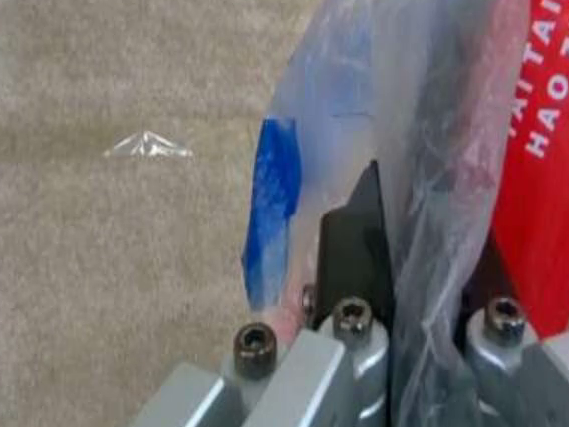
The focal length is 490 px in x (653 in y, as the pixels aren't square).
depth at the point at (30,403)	484 millimetres
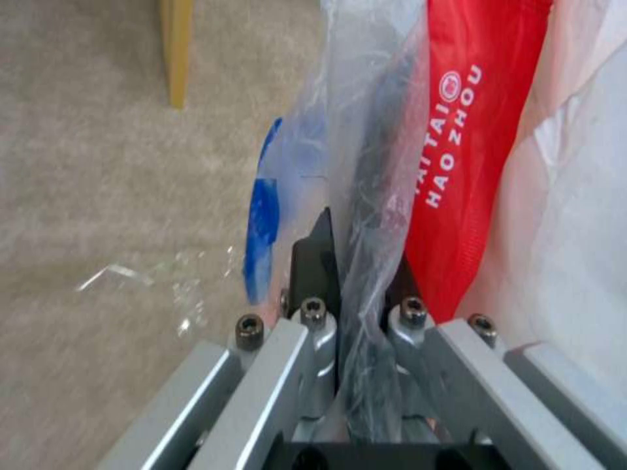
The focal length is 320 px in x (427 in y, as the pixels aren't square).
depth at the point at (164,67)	699 millimetres
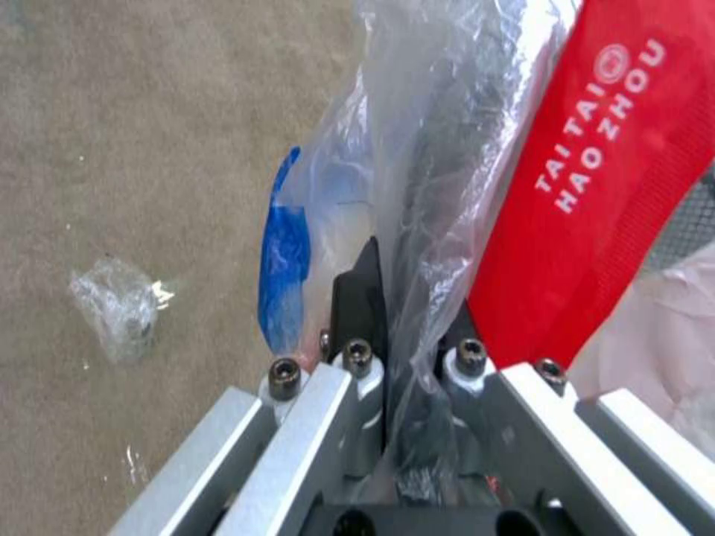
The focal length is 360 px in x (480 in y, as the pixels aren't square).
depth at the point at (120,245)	513 millimetres
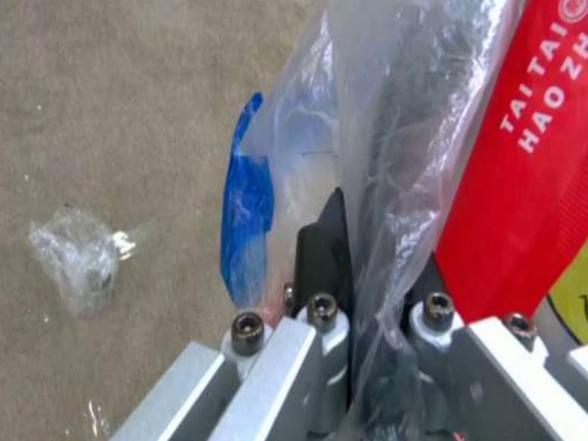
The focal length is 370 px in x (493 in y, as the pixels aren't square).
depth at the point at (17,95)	556 millimetres
